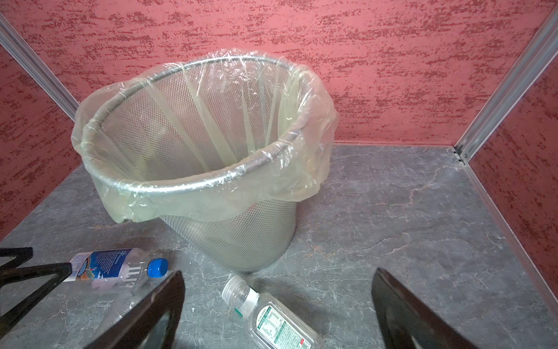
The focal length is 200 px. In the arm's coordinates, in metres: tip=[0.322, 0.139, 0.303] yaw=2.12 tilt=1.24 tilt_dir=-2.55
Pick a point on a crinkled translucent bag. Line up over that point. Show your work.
Crinkled translucent bag: at (202, 142)
Going straight down, the gripper lands at: (296, 338)
Offset right in the image ≈ -0.158 m
Offset up in the image ≈ 0.277 m
Image right, in the arm's axes = (cos(yaw), sin(yaw)) = (cos(2.12), sin(2.12)) = (-0.522, 0.853)
Image up, in the arm's axes = (-sin(yaw), cos(yaw)) = (-0.853, -0.522)
Move = offset right × image right + offset up × image up = -0.158 × (-0.522, 0.853) + 0.277 × (-0.853, -0.522) = (-0.154, -0.279) m
Target = tip + move = (0.322, 0.139) + (-0.154, -0.279) = (0.168, -0.140) m
Length of the move = √((-0.154)² + (-0.279)²) = 0.319 m
Lined up to begin with (within 0.02 m)? 0.319 ≥ 0.02, so no
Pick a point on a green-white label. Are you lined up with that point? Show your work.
Green-white label: at (280, 329)
Going straight down, the gripper lands at: (296, 338)
Offset right in the image ≈ -0.022 m
Offset up in the image ≈ 0.010 m
Image right, in the arm's axes = (cos(yaw), sin(yaw)) = (cos(2.12), sin(2.12)) = (-0.522, 0.853)
Image up, in the arm's axes = (-sin(yaw), cos(yaw)) = (-0.853, -0.522)
Move = offset right × image right + offset up × image up = -0.022 × (-0.522, 0.853) + 0.010 × (-0.853, -0.522) = (0.003, -0.024) m
Target = tip + move = (0.322, 0.139) + (0.003, -0.024) = (0.325, 0.115) m
Length of the move = √(0.003² + (-0.024)²) = 0.024 m
Lined up (within 0.02 m)? 0.024 ≥ 0.02, so no
